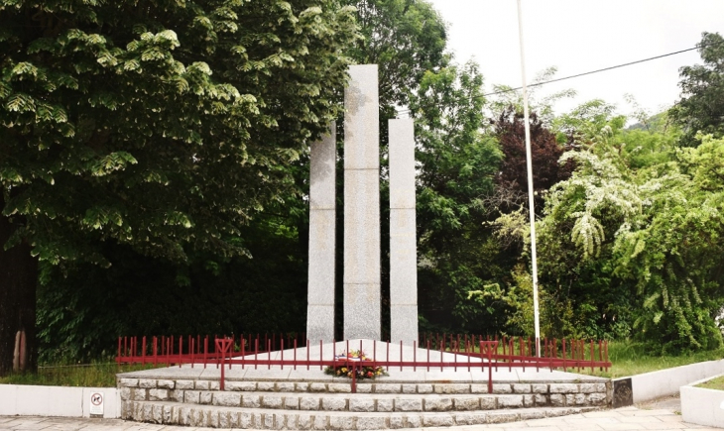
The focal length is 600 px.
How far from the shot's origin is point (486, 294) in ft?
57.9

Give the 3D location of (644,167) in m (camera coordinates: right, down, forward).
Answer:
(9.34, -1.58, 19.78)

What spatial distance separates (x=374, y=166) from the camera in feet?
46.5

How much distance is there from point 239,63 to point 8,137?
4011mm

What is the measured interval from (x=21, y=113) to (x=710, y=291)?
47.8 ft

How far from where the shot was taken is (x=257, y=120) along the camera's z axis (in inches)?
452

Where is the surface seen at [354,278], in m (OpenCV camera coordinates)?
(-0.17, 1.45, 13.66)

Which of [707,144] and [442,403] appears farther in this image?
[707,144]

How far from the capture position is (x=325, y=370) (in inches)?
402

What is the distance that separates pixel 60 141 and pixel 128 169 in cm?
128

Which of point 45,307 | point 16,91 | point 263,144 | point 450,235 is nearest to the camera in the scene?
point 16,91

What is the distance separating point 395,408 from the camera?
30.3 feet

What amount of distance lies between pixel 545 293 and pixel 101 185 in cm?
1194

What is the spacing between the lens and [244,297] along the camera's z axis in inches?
677

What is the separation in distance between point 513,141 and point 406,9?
238 inches

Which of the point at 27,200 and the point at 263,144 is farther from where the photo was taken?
the point at 263,144

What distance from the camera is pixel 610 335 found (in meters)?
17.9

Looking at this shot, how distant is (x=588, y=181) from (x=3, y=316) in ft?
42.8

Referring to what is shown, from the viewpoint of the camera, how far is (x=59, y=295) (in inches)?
647

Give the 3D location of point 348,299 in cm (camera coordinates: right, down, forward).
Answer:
(-30, 191, 1357)

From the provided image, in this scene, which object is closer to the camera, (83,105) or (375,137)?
(83,105)

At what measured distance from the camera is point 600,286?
17.9m

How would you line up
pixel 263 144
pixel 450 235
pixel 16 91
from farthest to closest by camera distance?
pixel 450 235
pixel 263 144
pixel 16 91
